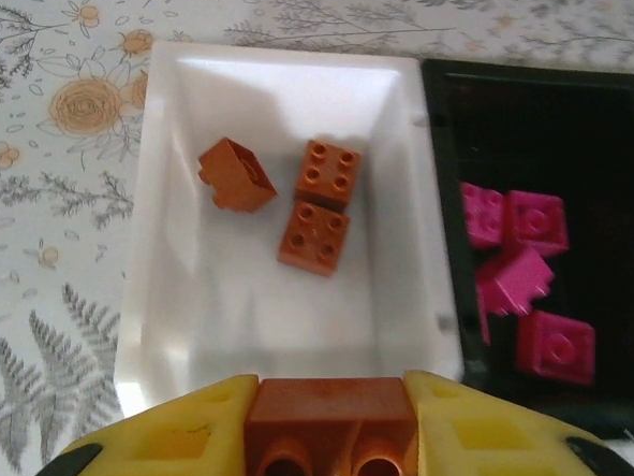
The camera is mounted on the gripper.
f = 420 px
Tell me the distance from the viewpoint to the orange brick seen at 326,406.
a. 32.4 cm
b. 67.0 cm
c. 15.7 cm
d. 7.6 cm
d
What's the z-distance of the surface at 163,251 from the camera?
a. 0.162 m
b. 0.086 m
a
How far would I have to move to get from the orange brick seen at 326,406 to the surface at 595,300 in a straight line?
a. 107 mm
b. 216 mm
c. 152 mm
b
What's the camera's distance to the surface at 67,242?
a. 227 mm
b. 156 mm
a
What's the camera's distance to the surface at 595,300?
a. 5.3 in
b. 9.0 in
b
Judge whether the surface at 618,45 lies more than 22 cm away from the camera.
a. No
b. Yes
b
